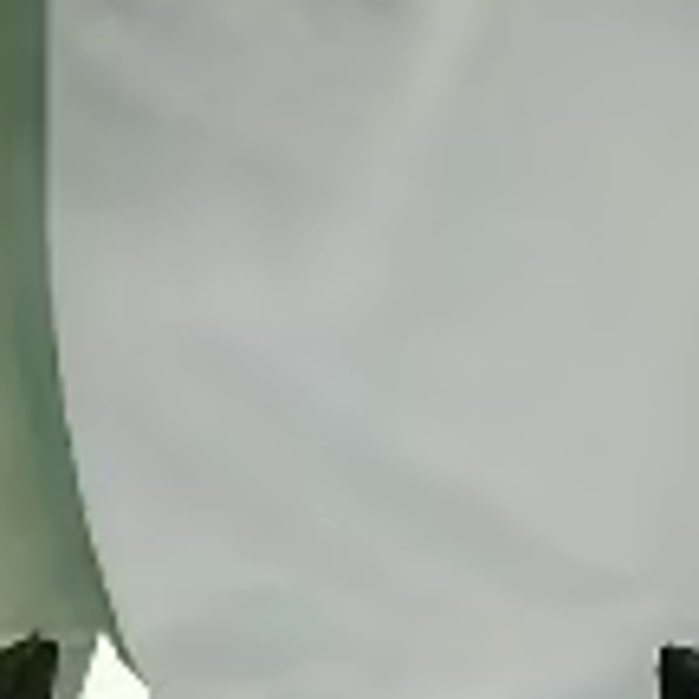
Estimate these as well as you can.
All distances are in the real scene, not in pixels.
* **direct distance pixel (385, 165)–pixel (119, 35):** 0.049 m
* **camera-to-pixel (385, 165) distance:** 0.253 m
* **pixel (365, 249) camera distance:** 0.256 m
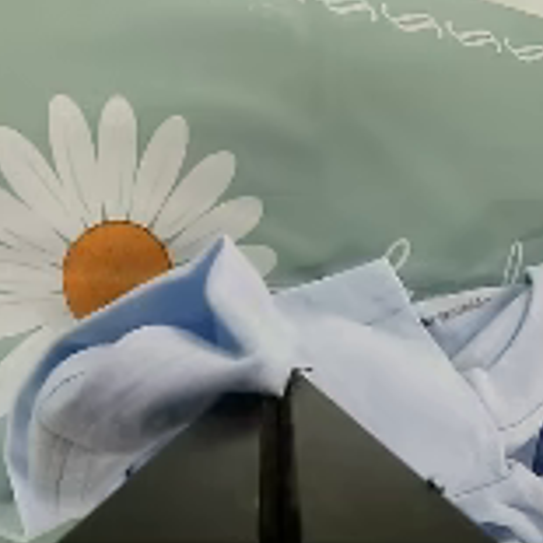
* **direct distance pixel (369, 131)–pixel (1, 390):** 0.168 m
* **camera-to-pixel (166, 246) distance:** 0.280 m
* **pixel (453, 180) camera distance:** 0.349 m
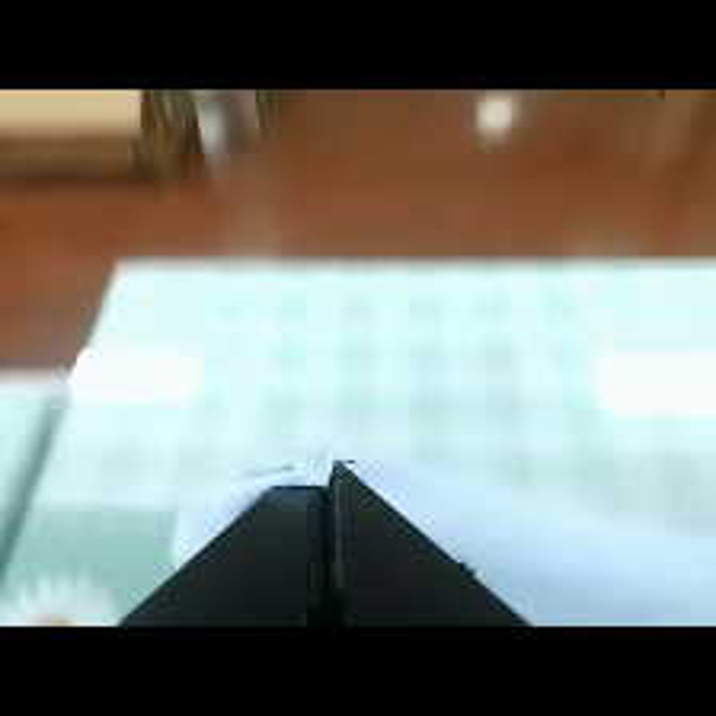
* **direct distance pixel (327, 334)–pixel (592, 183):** 0.459 m
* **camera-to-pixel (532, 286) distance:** 0.921 m
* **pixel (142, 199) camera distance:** 1.089 m
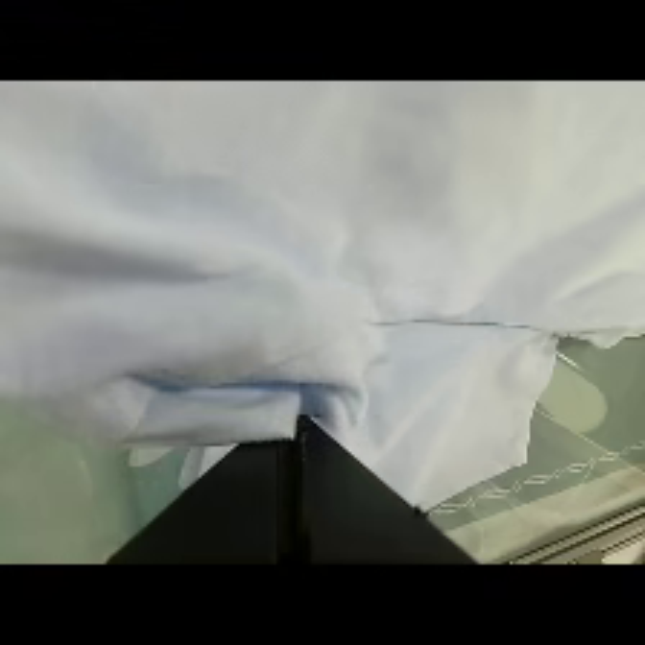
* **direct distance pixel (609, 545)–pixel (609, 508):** 0.053 m
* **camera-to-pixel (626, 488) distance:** 0.440 m
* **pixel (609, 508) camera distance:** 0.445 m
